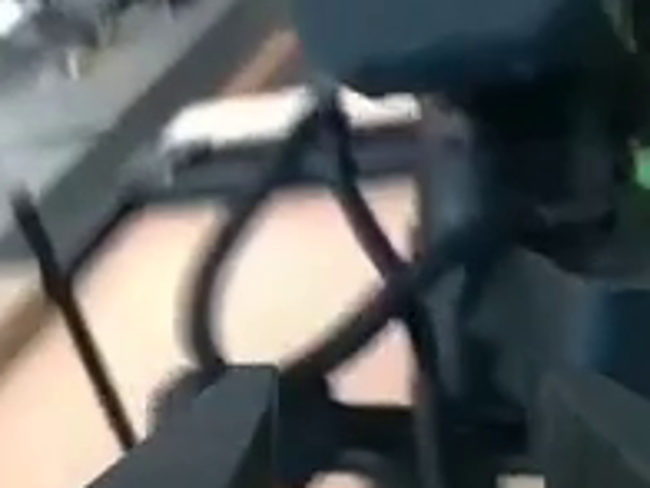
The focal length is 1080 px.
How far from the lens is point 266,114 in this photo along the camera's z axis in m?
0.864

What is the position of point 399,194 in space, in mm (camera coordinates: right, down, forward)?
(48, -33, 708)

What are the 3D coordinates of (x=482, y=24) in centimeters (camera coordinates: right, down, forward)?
(2.9, -4.0, 19.5)

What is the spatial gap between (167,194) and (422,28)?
607mm

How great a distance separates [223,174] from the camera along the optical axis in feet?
2.567

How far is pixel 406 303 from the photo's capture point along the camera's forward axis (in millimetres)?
258

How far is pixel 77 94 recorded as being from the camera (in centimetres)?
381.8

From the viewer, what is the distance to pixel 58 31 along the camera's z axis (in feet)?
15.000

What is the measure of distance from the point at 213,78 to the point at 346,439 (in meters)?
3.368

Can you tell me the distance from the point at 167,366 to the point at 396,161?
21.5 cm

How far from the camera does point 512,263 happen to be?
0.800ft

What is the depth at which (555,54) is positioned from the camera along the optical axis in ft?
0.660

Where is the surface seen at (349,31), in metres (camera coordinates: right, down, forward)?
(0.005, -0.040, 0.202)

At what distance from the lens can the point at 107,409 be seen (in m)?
0.432

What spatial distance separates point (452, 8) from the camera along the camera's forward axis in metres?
0.197
